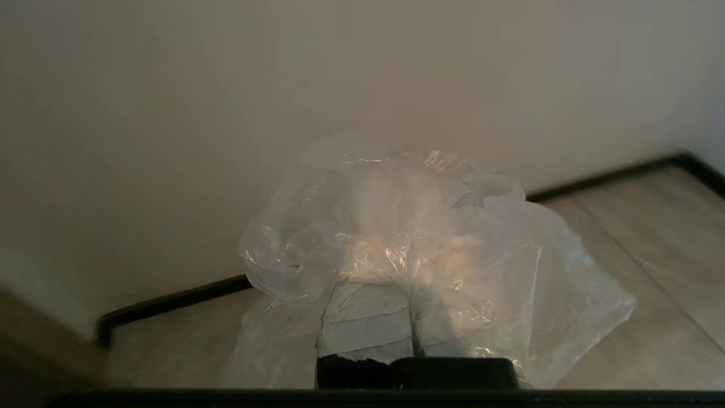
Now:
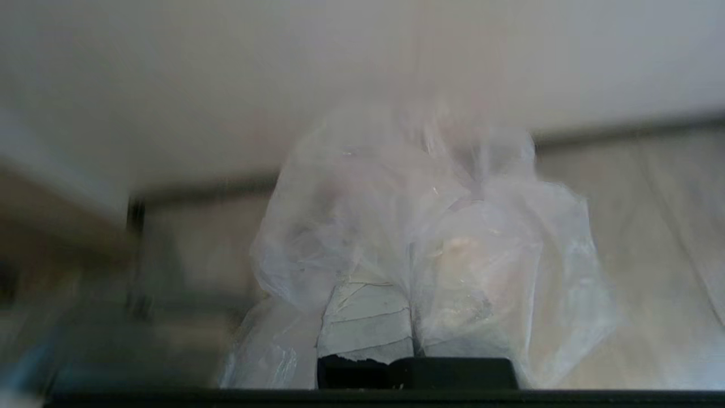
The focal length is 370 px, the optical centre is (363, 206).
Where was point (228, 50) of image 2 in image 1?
[200, 140]
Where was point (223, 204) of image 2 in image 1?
[197, 309]
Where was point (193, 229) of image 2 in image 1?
[165, 339]
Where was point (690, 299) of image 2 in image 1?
[679, 328]
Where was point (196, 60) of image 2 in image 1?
[172, 152]
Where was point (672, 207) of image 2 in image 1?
[628, 246]
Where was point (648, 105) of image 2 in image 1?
[574, 163]
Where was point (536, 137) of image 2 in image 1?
hidden
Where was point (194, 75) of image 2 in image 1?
[170, 167]
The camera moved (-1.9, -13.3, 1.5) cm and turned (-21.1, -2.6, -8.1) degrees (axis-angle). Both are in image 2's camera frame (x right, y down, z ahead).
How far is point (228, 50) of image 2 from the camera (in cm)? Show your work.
Same point in image 1: (200, 140)
Lens distortion: small
Without the rotation = (200, 140) rotated by (21.1, 2.6, 8.1) degrees = (218, -41)
Disparity in y = -41 - 50 = -91 px
Pixels from centre = -41 - 206 = -247 px
Depth = (focal length × move down - pixels from centre × move ahead) / disparity = (370 × (-13.3) - (-247) × 1.5) / (-91) = (-4921 - (-370.5)) / (-91) = -4550.5 / (-91) = 50.0 cm
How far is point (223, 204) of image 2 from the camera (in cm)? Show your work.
Same point in image 1: (197, 309)
Lens distortion: small
Without the rotation = (197, 309) rotated by (21.1, 2.6, 8.1) degrees = (217, 148)
Disparity in y = 148 - 204 = -56 px
Pixels from centre = 148 - 206 = -58 px
Depth = (focal length × move down - pixels from centre × move ahead) / disparity = (370 × (-13.3) - (-58) × 1.5) / (-56) = (-4921 - (-87)) / (-56) = -4834 / (-56) = 86.3 cm
